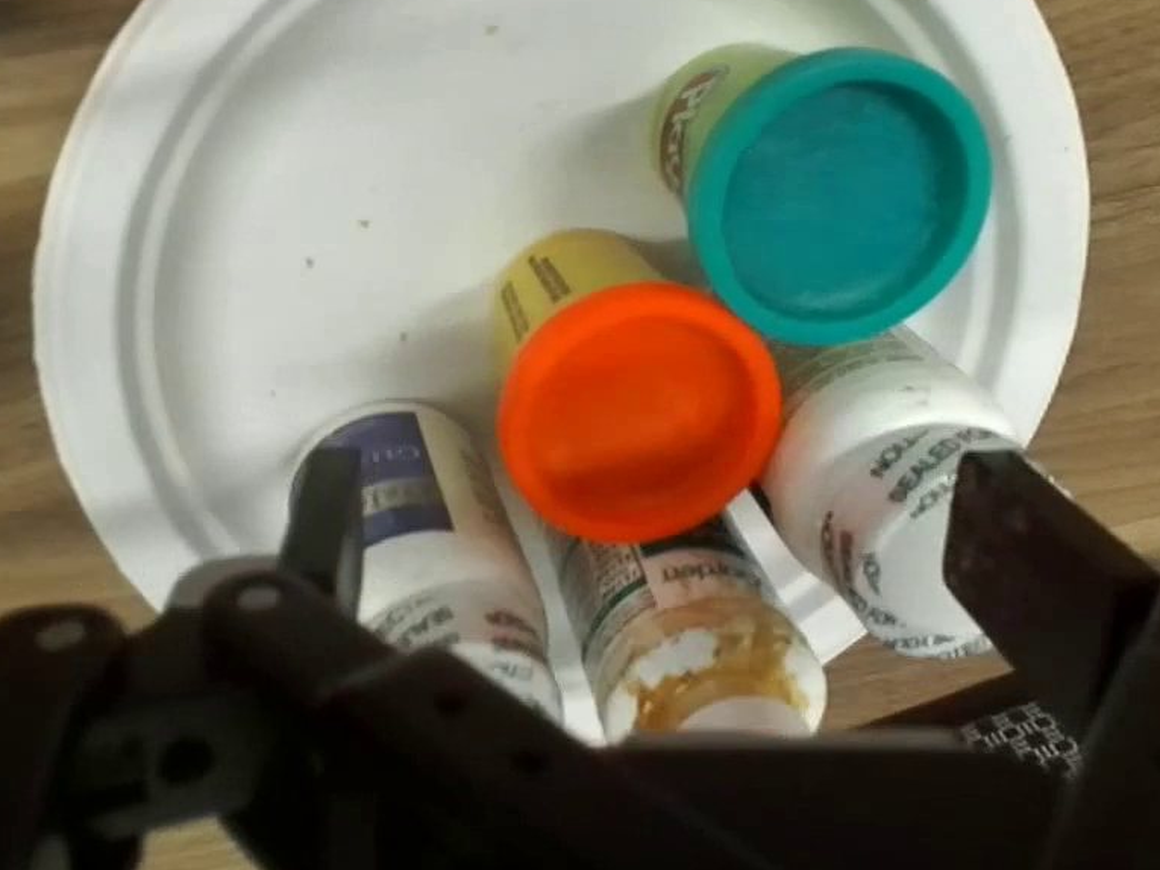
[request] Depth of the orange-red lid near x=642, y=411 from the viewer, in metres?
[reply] 0.200 m
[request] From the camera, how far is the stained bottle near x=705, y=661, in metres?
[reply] 0.196 m
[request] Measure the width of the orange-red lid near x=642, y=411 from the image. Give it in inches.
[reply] 2.0 in
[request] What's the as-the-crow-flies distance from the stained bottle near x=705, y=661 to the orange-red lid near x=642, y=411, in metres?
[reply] 0.045 m
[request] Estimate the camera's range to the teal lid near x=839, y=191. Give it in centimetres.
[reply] 19.0 cm
